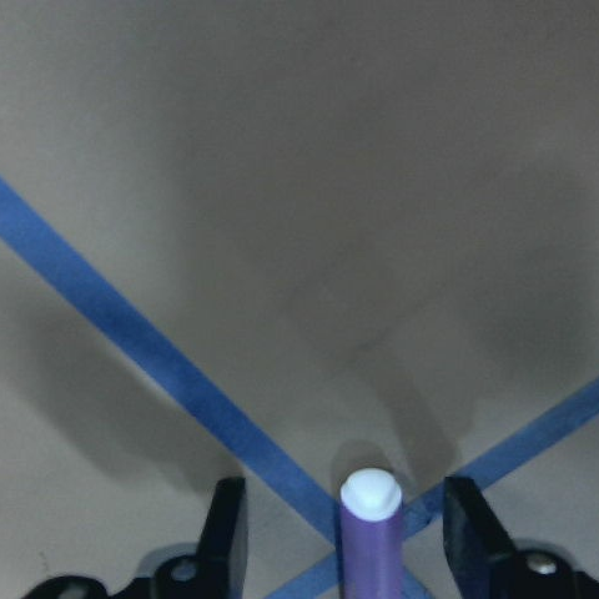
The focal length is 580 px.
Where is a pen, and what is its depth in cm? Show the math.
Location: (371, 535)
Endpoints: (340, 533), (402, 533)
Size in pixels = 402 - 340 = 62 px
Actual size ≈ 1.6 cm
Distance = focal length × actual size / size in pixels = 580 × 1.6 / 62 = 15.0 cm
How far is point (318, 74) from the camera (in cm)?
11.5
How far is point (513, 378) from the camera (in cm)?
14.3
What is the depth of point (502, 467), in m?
0.15
